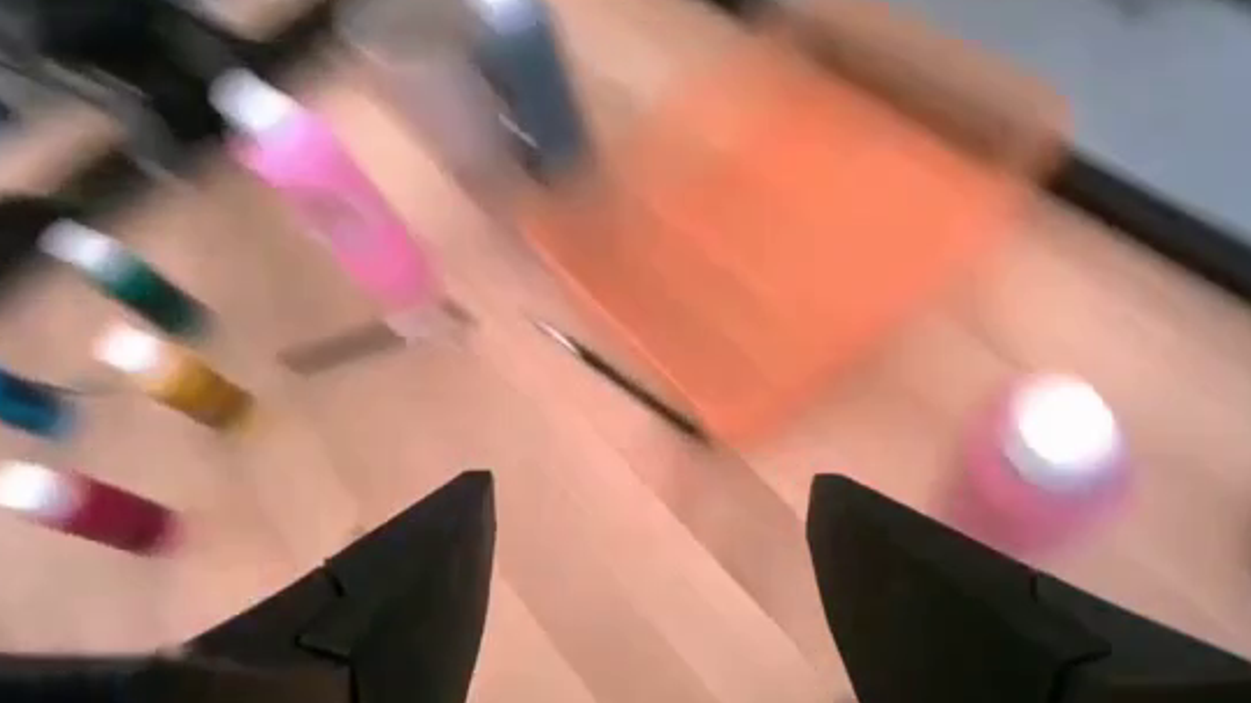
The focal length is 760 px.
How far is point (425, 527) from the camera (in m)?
0.08
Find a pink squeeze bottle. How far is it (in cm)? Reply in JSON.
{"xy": [295, 154], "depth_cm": 41.1}
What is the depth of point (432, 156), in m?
0.58
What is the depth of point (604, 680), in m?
0.38
